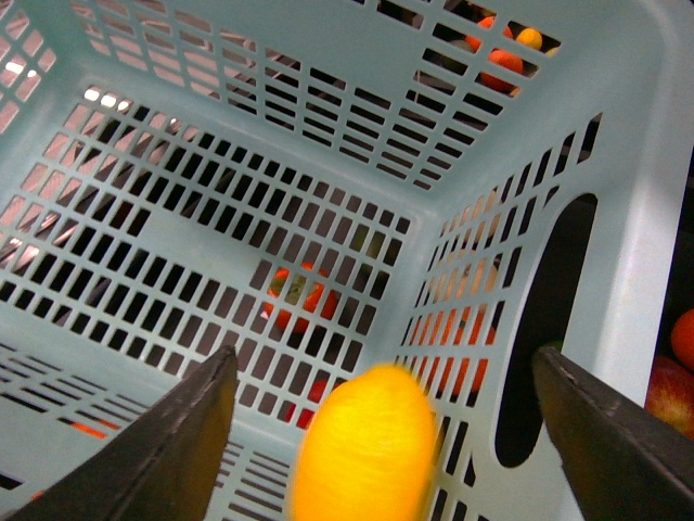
Dragging both straight at the camera, does the red chili located at column 283, row 325 reach it after the orange located at column 364, row 461? Format: JSON
Answer:
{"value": "yes"}
If the robot must leave behind whichever item appears nearer the bottom of the photo, which of the red chili located at column 283, row 325 or the orange located at column 364, row 461 does it take? Format: JSON
Answer:
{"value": "the red chili"}
If a printer prints this photo starting from its bottom edge, which of the red chili located at column 283, row 325 or the orange located at column 364, row 461 gets printed first? Format: JSON
Answer:
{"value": "the orange"}
